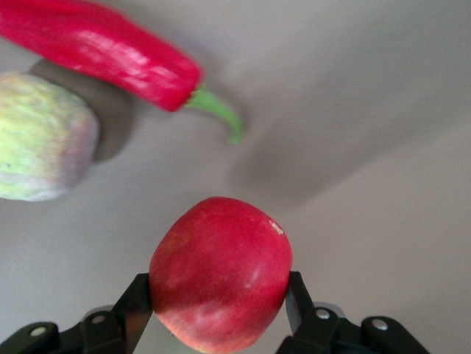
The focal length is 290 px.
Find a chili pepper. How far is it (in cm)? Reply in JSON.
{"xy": [84, 36], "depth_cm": 15.2}
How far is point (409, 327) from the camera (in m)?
0.330
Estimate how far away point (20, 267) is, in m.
0.282
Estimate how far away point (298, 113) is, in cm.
21.1
